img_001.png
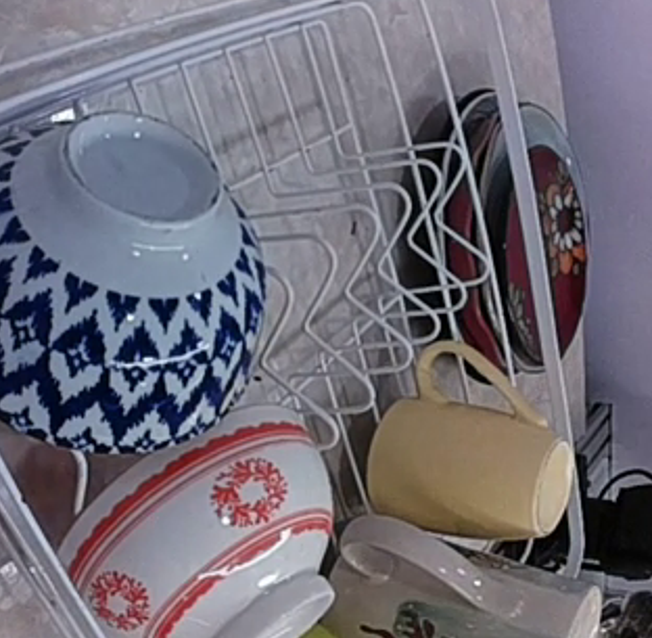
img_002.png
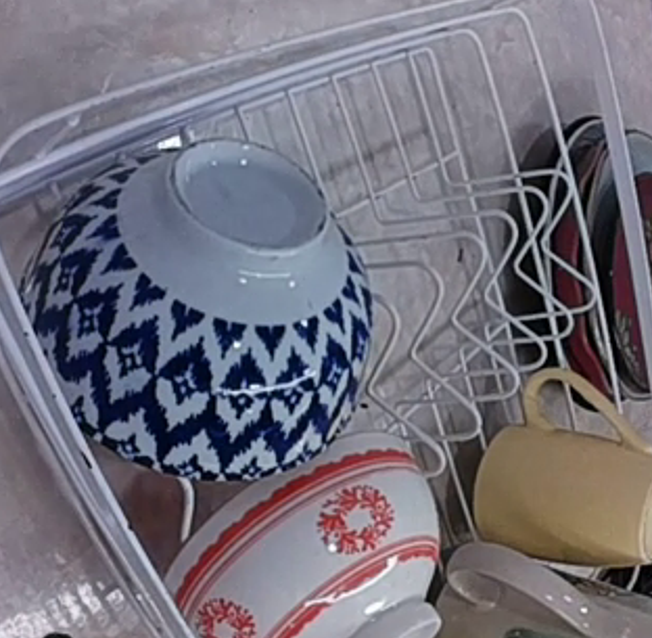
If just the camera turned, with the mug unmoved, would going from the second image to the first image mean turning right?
Yes
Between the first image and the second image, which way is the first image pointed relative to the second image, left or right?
Right
